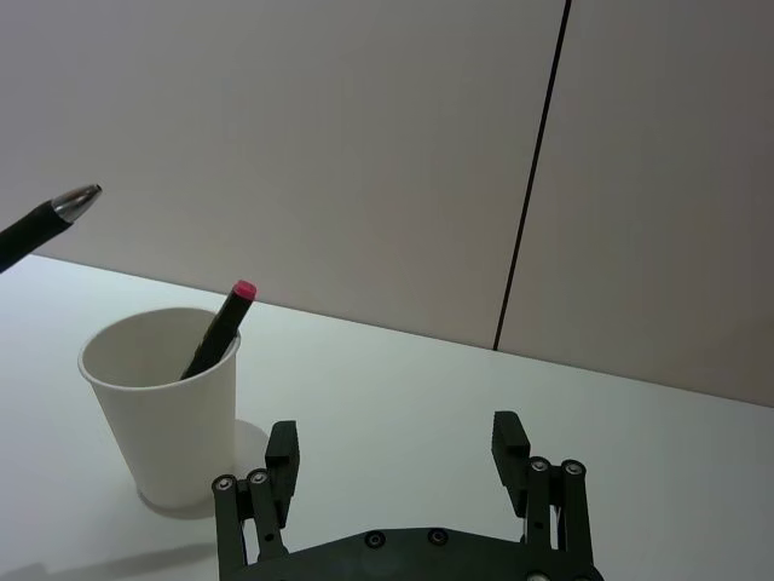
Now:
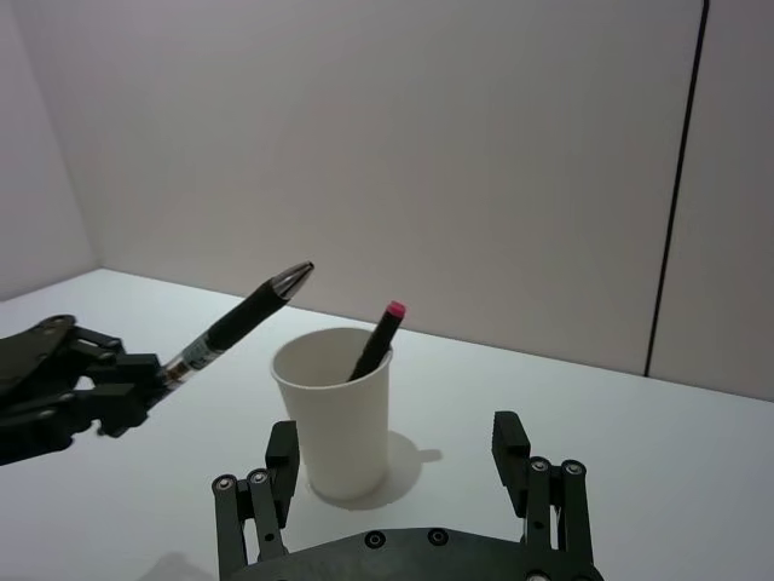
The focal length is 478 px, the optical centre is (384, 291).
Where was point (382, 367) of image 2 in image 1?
[228, 357]
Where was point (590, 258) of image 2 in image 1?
[445, 234]
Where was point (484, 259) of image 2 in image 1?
[339, 230]
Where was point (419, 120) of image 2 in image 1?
[270, 67]
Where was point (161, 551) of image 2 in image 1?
out of view
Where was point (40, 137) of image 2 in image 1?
out of view
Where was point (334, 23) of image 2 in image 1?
out of view
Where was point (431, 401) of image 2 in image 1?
[281, 383]
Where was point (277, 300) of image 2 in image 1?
moved
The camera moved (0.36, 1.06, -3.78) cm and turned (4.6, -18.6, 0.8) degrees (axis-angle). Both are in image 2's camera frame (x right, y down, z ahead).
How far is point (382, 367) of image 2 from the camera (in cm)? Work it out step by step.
Same point in image 1: (228, 357)
Lens distortion: small
Corrected for the turn = (228, 357) rotated by (-4.6, 18.6, -0.8) degrees = (389, 394)
Shift in y = 394 − 367 = 27 px
Pixels from centre = 394 − 291 = 103 px
Depth = (focal length × move down − pixels from centre × move ahead) ÷ shift = (478 × 1.06 − 103 × (-3.78)) ÷ 27 = (506.68 − (-389.34)) ÷ 27 = 896.02 ÷ 27 = 33.2 cm
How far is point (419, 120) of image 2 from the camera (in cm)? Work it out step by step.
Same point in image 1: (270, 67)
Lens distortion: small
Corrected for the turn = (270, 67) rotated by (-4.6, 18.6, -0.8) degrees = (426, 117)
Shift in x = 426 − 419 = 7 px, too small to triangulate
Depth by eye ≈ 49.3 cm
